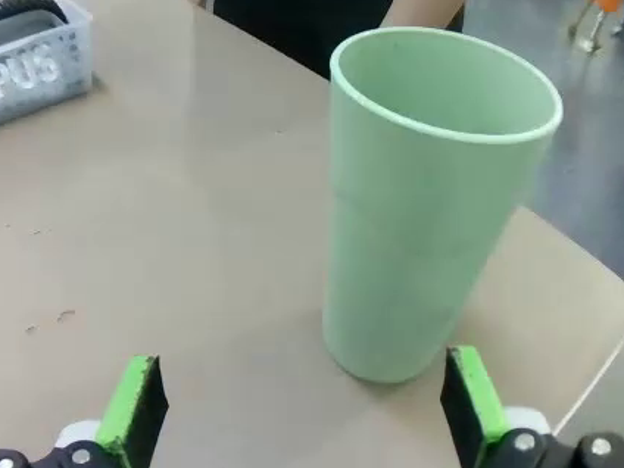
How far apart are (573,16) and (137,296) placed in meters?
4.228

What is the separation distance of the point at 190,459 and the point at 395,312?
11.7cm

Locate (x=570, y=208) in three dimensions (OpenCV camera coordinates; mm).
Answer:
(950, -83, 1785)

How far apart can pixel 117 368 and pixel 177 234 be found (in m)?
0.103

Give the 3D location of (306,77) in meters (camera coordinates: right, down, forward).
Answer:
(-0.004, -0.153, 0.502)

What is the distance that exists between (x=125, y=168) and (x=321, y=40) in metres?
0.340

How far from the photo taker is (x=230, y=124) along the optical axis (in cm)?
43.0

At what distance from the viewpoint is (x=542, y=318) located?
0.306 meters

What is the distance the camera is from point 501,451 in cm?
9.1

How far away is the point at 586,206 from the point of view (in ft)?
5.913

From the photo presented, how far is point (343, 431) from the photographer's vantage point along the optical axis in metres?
0.247

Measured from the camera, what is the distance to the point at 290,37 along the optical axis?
62.8cm

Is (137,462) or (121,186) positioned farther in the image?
(121,186)

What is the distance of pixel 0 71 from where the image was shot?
1.248 ft

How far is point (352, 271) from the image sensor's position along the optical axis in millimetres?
219

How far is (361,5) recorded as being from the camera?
576mm

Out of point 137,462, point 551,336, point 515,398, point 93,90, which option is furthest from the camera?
point 93,90

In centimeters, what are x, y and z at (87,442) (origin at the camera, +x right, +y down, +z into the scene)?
(-4.7, 4.5, 10.0)

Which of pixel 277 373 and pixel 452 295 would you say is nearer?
pixel 452 295

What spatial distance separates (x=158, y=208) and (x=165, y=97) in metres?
0.153

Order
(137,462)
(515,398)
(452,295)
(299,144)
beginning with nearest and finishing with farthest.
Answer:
(137,462) < (452,295) < (515,398) < (299,144)

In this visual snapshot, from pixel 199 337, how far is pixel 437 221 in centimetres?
15.9

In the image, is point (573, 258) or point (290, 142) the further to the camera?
point (290, 142)
